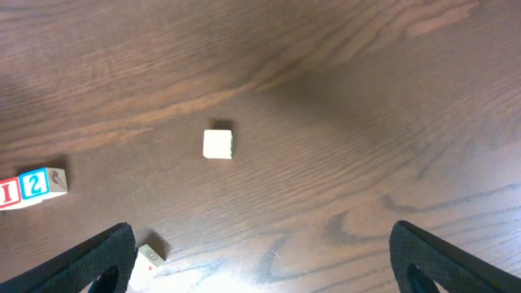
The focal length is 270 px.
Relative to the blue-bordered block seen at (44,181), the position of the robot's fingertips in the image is lower.
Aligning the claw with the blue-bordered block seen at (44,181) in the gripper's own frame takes 23.5 cm left and 8.4 cm down.
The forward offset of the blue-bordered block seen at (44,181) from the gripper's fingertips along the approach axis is 17.0 cm.
